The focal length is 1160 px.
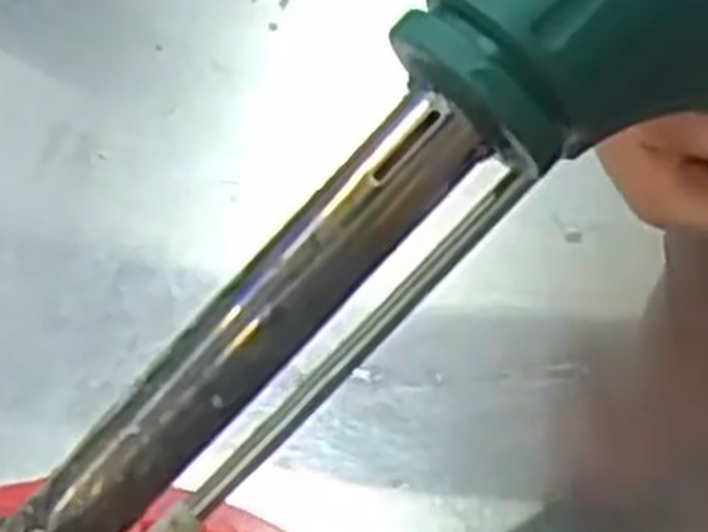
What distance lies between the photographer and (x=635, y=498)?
0.889ft

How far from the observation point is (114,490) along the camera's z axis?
0.14 m

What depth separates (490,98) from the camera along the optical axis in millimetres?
138

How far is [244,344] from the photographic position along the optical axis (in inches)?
5.65

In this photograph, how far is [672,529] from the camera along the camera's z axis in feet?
0.90

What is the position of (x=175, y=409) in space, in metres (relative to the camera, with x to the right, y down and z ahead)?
(-0.022, 0.017, 0.144)

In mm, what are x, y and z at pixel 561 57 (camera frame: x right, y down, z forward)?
(24, -25, 136)

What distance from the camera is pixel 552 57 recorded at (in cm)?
13.6

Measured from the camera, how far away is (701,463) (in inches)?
10.33

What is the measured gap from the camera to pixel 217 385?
144 millimetres

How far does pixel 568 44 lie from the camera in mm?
135
